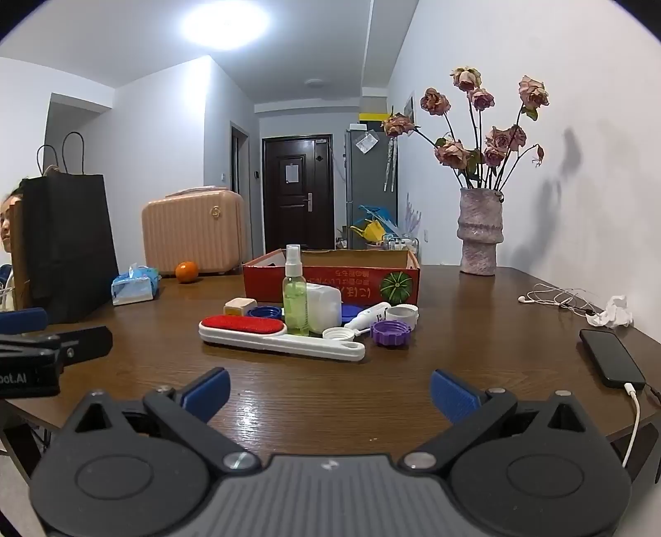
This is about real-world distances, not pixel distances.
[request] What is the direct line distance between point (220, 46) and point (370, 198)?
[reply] About 241 centimetres.
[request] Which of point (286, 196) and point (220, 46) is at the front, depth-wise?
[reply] Point (220, 46).
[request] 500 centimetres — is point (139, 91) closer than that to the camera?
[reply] Yep.
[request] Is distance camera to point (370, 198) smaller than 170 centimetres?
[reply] Nope.
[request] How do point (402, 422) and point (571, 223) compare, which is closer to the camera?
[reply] Point (402, 422).
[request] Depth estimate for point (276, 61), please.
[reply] About 280 centimetres.
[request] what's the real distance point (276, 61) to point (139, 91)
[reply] About 165 centimetres.
